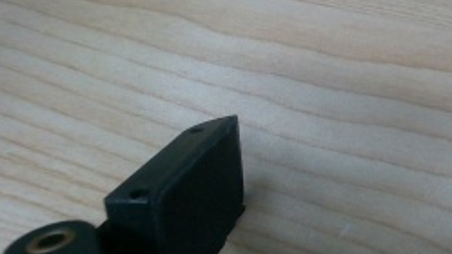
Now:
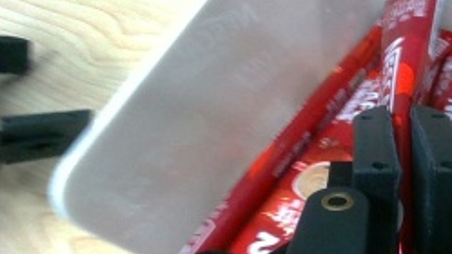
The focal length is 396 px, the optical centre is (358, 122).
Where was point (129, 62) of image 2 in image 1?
out of view
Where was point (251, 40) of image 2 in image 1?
out of view
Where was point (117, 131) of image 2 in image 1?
moved
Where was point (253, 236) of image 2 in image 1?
out of view
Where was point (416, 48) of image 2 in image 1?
out of view
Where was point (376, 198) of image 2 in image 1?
on the gripper
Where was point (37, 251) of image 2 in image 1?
out of view
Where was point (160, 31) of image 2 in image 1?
out of view
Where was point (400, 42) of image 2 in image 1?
out of view
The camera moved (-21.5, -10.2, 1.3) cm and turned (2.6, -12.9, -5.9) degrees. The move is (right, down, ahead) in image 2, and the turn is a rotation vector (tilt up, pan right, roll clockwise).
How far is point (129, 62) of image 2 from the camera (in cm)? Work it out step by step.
Same point in image 1: out of view, so can't triangulate
Depth ~ 25.3 cm
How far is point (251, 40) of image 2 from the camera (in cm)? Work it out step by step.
Same point in image 1: out of view, so can't triangulate
Depth ~ 11.0 cm
